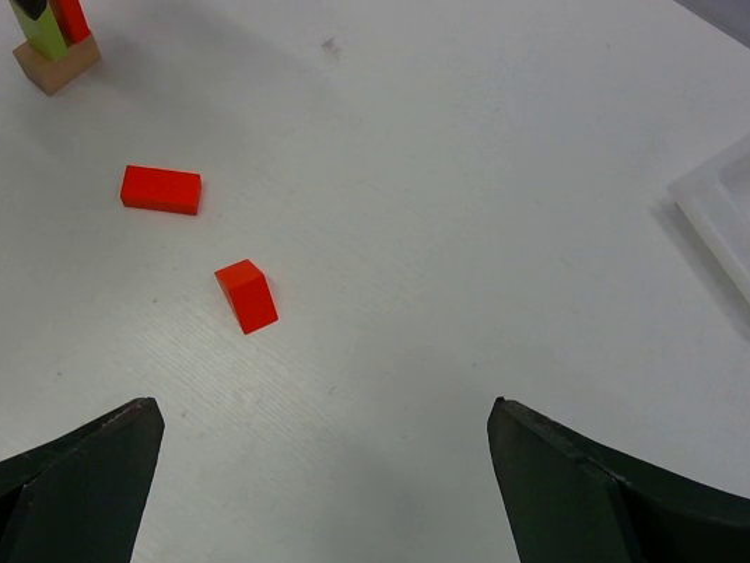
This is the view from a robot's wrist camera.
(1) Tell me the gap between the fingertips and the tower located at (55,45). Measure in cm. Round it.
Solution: 35 centimeters
